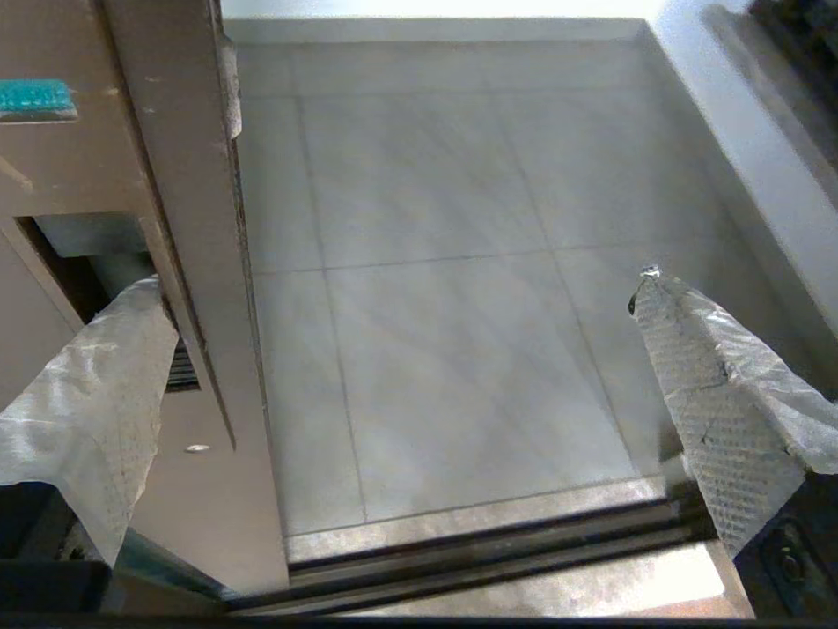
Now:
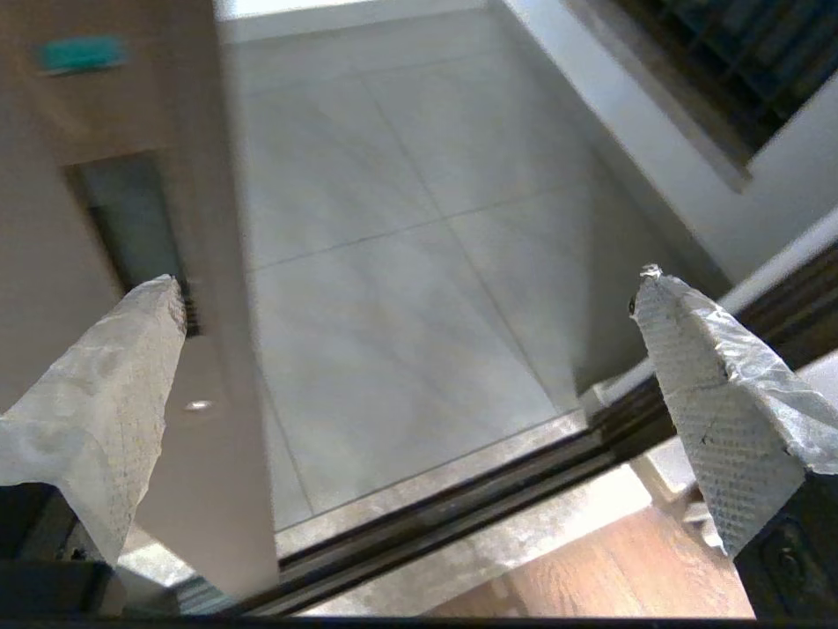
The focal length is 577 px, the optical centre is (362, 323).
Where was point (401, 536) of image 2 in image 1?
[449, 563]
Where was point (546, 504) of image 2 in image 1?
[606, 566]
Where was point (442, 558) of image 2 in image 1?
[486, 596]
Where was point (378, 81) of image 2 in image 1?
[508, 101]
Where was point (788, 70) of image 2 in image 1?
out of view
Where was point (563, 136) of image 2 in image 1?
[694, 185]
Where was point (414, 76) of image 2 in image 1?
[545, 101]
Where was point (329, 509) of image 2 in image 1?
[382, 519]
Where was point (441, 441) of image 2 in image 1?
[506, 477]
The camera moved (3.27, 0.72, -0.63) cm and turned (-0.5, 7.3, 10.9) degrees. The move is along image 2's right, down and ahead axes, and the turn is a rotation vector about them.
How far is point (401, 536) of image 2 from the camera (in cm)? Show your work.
Same point in image 1: (449, 563)
Lens distortion: small
Without the rotation = (449, 563) rotated by (0.5, -7.3, -10.9) degrees = (417, 540)
Shift in x = 417 - 401 = 16 px
Pixels from centre = 417 - 362 = 55 px
Depth = (focal length * move right - pixels from centre * move ahead) / shift = (577 * 3.27 - 55 * (-0.63)) / 16 = (1886.79 - (-34.65)) / 16 = 1921.44 / 16 = 120.1 cm
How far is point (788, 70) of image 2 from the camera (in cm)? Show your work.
Same point in image 1: out of view, so can't triangulate
Depth ~ 140.7 cm
